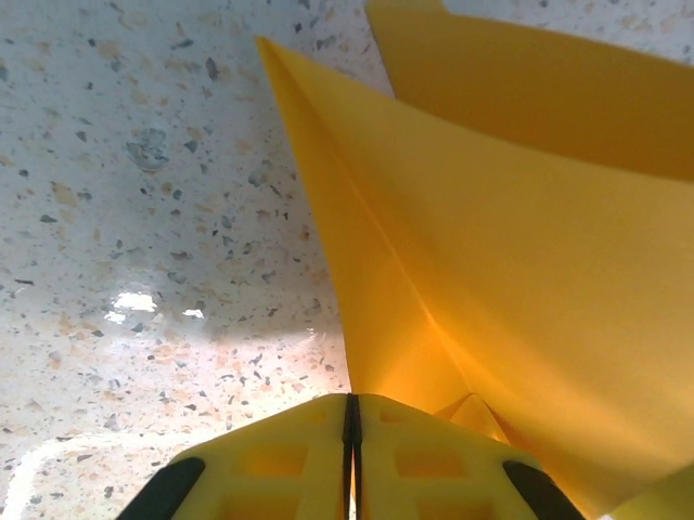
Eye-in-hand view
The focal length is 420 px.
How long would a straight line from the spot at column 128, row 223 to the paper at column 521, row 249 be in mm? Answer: 87 mm
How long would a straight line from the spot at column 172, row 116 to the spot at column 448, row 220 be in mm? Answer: 62 mm
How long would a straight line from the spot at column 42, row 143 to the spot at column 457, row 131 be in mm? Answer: 81 mm
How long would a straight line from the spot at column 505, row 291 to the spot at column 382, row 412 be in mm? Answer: 47 mm
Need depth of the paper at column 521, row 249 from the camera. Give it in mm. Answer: 100 mm
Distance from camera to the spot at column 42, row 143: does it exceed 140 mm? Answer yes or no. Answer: no
